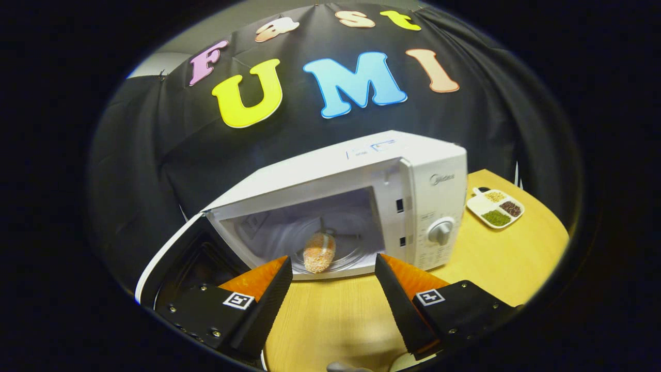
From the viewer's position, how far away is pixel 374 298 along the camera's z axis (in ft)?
0.749

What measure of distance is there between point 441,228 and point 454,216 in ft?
0.092

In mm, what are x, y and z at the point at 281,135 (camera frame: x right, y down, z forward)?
(-198, -242, 589)

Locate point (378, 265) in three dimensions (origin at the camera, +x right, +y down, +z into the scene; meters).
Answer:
(0.042, 0.077, 0.130)

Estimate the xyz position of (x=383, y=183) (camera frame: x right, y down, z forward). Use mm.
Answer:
(61, -9, 190)

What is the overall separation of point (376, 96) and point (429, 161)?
0.512m

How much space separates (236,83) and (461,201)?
859mm

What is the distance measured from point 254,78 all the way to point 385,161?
2.286 feet

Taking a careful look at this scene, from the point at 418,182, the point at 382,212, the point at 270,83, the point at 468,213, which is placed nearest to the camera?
the point at 418,182

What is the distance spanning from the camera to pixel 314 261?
0.285 metres

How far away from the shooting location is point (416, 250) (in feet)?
0.698

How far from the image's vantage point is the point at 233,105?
52.2 cm

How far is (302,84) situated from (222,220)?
1.953 feet

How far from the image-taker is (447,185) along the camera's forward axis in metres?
0.164

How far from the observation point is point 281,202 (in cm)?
20.6

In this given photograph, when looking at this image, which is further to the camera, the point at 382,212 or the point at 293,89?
the point at 293,89

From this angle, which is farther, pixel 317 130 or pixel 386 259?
pixel 317 130

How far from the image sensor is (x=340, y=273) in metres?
0.279

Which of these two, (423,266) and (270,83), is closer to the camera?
(423,266)

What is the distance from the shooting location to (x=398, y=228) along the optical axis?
223 millimetres

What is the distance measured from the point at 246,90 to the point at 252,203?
24.75 inches

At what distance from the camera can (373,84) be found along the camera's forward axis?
49.6 cm

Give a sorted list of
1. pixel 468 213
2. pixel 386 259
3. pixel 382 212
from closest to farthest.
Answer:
1. pixel 386 259
2. pixel 382 212
3. pixel 468 213
